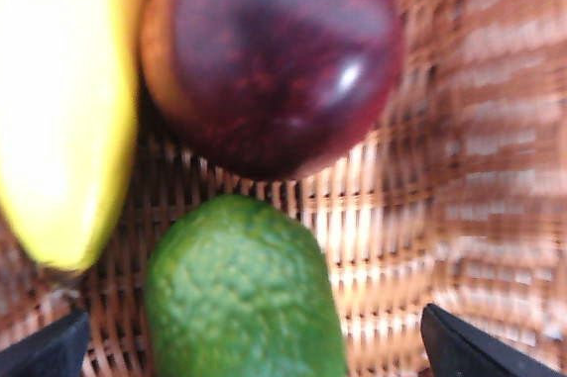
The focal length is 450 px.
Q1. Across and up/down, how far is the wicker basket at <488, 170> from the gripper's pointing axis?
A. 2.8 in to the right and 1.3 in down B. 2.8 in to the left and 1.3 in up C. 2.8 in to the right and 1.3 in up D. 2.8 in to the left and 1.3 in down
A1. C

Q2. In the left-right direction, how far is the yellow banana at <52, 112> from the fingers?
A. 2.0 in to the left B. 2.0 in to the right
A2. A

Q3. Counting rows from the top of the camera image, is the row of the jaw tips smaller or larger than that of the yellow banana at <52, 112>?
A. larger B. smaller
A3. A

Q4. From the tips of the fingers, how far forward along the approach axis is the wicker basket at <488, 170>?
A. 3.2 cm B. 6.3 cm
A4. A

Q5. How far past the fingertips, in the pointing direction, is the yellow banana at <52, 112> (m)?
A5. 0.007 m

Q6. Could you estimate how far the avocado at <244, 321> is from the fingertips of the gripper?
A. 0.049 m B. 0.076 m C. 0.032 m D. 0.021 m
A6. D

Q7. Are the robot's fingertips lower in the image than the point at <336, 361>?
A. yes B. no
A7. B

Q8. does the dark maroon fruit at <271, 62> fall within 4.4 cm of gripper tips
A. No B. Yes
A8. A

